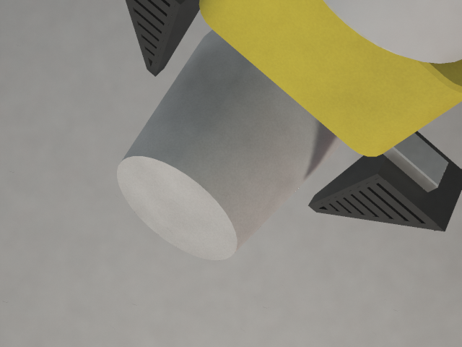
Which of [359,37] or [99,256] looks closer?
[359,37]

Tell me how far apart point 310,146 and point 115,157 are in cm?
86.3

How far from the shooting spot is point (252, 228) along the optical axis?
0.223 meters

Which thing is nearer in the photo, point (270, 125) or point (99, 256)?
point (270, 125)

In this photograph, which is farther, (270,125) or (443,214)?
(270,125)

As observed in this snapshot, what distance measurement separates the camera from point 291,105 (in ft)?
0.741

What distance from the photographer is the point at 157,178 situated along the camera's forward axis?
0.711ft

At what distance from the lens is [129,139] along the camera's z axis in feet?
3.471

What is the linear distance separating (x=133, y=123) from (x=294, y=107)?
0.866 m

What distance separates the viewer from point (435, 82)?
141mm

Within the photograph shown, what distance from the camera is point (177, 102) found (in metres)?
0.225

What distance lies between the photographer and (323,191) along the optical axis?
233mm

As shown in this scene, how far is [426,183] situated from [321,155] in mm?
68

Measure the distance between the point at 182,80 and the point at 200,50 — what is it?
22mm

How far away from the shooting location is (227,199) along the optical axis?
207 mm

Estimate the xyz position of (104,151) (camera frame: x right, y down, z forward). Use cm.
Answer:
(-25.5, -4.4, 105.7)

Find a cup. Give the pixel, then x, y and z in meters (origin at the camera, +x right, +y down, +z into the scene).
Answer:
[220, 153], at (-0.004, -0.008, 0.208)

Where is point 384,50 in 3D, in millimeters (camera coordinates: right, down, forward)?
(42, -33, 142)
